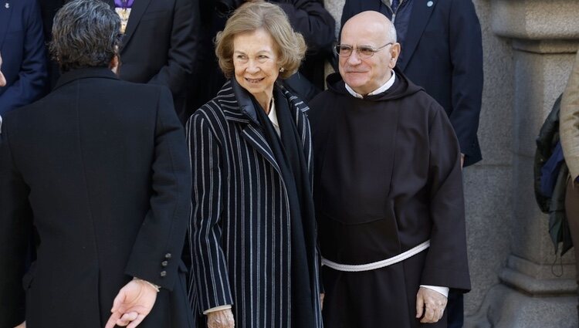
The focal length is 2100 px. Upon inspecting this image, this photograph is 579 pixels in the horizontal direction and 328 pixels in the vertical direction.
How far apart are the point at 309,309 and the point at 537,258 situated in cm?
373

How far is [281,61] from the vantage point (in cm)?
811

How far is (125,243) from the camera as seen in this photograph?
6.90 m

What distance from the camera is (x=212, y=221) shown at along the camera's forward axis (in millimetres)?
7769

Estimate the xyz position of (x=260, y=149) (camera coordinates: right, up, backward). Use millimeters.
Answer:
(-107, 54, -7790)

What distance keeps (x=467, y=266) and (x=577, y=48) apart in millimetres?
2834

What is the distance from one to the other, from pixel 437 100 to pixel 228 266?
2941mm

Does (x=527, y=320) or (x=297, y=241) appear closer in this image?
(x=297, y=241)

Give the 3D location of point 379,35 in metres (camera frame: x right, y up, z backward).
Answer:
(0.37, 0.53, -8.62)

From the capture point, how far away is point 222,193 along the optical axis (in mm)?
7812

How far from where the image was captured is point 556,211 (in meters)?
10.5

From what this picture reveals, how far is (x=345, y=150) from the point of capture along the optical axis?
28.3 feet

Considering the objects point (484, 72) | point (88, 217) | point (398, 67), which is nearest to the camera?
point (88, 217)

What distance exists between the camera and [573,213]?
32.8ft

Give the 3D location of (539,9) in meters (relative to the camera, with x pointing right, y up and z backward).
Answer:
(1.30, 0.80, -10.95)

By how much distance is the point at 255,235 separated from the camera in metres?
7.84

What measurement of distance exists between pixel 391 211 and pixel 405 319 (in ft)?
1.51

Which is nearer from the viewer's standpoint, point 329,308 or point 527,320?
point 329,308

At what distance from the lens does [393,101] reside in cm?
865

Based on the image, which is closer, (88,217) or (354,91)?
(88,217)

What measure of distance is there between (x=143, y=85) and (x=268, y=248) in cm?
110

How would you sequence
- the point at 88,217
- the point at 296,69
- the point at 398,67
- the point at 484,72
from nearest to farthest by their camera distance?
the point at 88,217 → the point at 296,69 → the point at 398,67 → the point at 484,72

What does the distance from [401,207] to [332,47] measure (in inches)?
104
